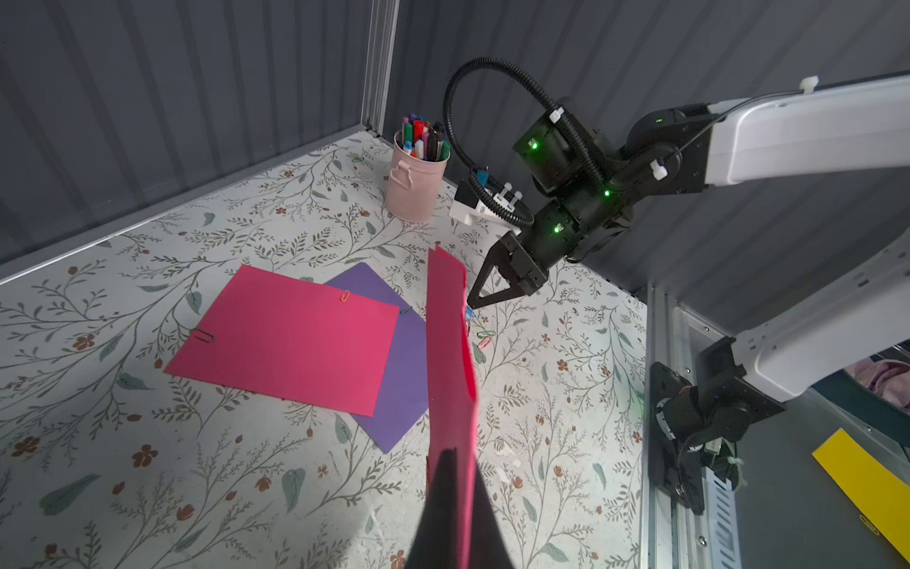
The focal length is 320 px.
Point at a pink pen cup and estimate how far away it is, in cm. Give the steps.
Location: (415, 176)
Opposite edges: (389, 173), (441, 186)
Span in pixels = √((441 − 389)² + (186 − 173)²) = 54 px
Actual span ≈ 8.6 cm
Distance from the camera = focal length × actual span / span in pixels = 320 × 8.6 / 54 = 51.0 cm
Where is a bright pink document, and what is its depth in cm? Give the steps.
Location: (301, 344)
Opposite edges: (202, 318), (385, 363)
Span in pixels = √((385 − 202)² + (363 − 318)²) = 188 px
Actual span ≈ 21.0 cm
Distance from the camera = focal length × actual span / span in pixels = 320 × 21.0 / 188 = 35.7 cm
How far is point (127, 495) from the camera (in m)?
0.258
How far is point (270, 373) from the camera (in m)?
0.347
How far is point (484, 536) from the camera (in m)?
0.063
